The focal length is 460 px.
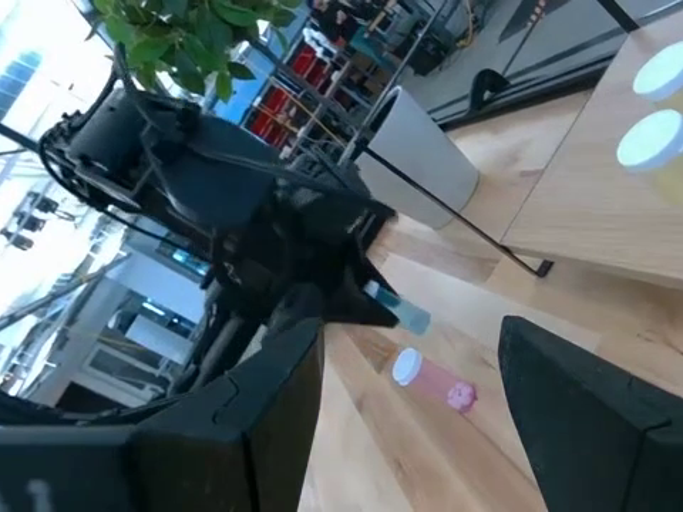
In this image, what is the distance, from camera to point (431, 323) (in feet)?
1.53

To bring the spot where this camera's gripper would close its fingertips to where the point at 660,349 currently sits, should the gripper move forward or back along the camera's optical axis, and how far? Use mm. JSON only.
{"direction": "forward", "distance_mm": 126}

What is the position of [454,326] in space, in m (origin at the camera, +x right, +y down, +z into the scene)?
(0.106, 0.066, 0.424)

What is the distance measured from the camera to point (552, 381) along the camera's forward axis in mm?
78

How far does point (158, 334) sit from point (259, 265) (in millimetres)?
1630

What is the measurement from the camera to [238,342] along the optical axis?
1.22 meters

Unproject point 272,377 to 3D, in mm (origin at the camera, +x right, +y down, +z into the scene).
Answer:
(-11, 20, 75)

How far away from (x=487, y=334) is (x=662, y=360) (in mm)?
152

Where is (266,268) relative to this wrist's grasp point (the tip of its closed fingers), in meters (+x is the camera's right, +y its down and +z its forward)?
(-0.073, -0.010, 0.246)

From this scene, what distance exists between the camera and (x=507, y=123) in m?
0.58

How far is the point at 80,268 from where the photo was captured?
4.05 metres

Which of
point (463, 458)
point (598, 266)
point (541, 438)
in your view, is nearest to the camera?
point (541, 438)

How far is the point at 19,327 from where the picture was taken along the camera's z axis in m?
3.89

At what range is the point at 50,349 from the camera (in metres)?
3.98

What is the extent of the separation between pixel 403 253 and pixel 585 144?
0.34 m

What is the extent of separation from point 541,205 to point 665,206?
10.0 cm

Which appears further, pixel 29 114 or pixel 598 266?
pixel 29 114

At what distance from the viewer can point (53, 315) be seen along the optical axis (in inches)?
156.83

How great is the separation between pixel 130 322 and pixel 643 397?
1.93 m

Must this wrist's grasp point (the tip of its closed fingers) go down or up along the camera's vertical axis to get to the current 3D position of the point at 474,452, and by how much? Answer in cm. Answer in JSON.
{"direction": "down", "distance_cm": 11.8}

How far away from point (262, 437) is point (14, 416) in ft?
2.95

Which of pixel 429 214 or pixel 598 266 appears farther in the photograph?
pixel 429 214

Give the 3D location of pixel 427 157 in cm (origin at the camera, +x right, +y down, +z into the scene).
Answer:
(10.0, -11.4, 53.0)

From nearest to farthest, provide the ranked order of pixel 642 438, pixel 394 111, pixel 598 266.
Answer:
1. pixel 642 438
2. pixel 598 266
3. pixel 394 111

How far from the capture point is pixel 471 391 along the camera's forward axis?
0.35 m

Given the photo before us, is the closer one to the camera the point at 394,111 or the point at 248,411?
the point at 248,411

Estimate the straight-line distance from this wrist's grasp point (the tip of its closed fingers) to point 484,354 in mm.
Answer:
280
